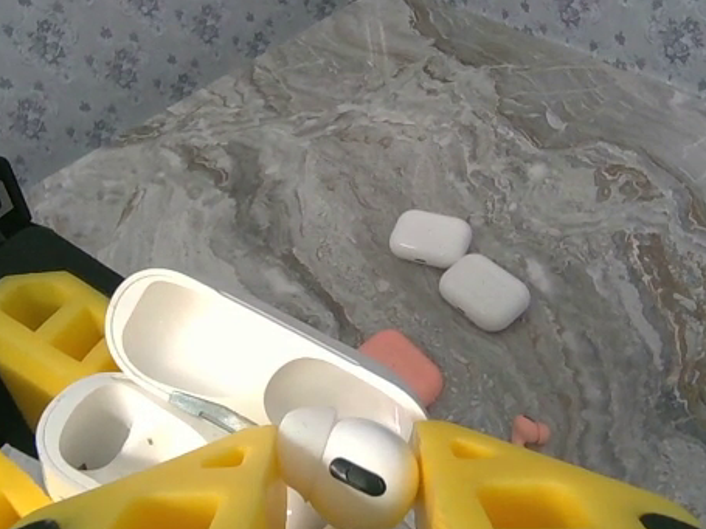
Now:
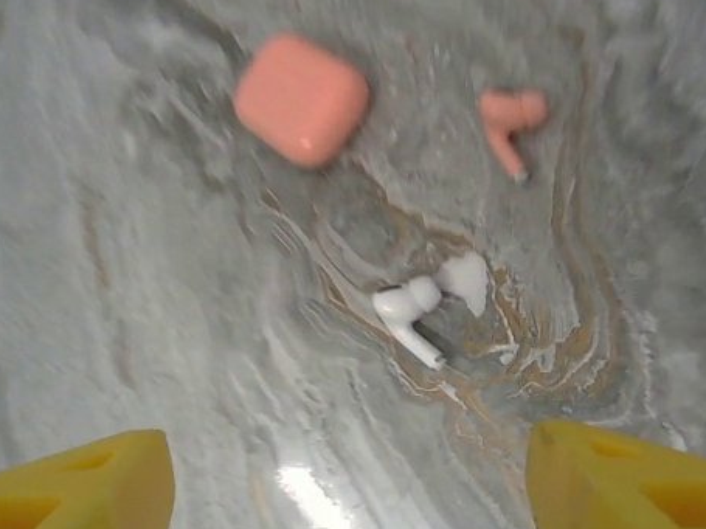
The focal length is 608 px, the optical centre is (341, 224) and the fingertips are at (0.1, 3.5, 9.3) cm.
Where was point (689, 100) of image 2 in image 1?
[622, 457]
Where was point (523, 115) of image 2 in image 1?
[539, 435]
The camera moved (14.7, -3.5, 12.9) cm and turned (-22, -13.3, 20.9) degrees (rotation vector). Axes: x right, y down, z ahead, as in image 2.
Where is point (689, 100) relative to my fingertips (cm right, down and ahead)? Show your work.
In image 1: (622, 457)
Lens distortion: small
Corrected for the turn = (622, 457) rotated by (22, 13.3, -20.9) degrees = (832, 79)
Parallax in x = 832 - 689 = 143 px
Pixels from centre = 832 - 341 = 491 px
Depth = (focal length * move right - pixels from centre * move ahead) / parallax = (608 * 14.7 - 491 * 12.9) / 143 = (8937.6 - 6333.9) / 143 = 2603.7 / 143 = 18.2 cm
Right of the camera = (x - centre x) * depth / focal length = (689 - 341) * 18.2 / 608 = 10.4 cm
Down from the camera = (y - centre y) * depth / focal length = (100 - 224) * 18.2 / 608 = -3.7 cm
From the fingertips = (right, down, depth) - fingertips = (10.4, -3.7, 18.2) - (0.1, 3.5, 9.3) = (10.3, -7.2, 8.9) cm
If I closed now, would that point be between the fingertips? no
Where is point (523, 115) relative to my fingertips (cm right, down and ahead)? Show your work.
In image 1: (539, 435)
Lens distortion: small
Corrected for the turn = (539, 435) rotated by (22, 13.3, -20.9) degrees = (726, 90)
Parallax in x = 726 - 523 = 203 px
Pixels from centre = 726 - 341 = 385 px
Depth = (focal length * move right - pixels from centre * move ahead) / parallax = (608 * 14.7 - 385 * 12.9) / 203 = (8937.6 - 4966.5) / 203 = 3971.1 / 203 = 19.6 cm
Right of the camera = (x - centre x) * depth / focal length = (523 - 341) * 19.6 / 608 = 5.9 cm
Down from the camera = (y - centre y) * depth / focal length = (115 - 224) * 19.6 / 608 = -3.5 cm
From the fingertips = (right, down, depth) - fingertips = (5.9, -3.5, 19.6) - (0.1, 3.5, 9.3) = (5.8, -7.0, 10.3) cm
If I closed now, would that point be between the fingertips? no
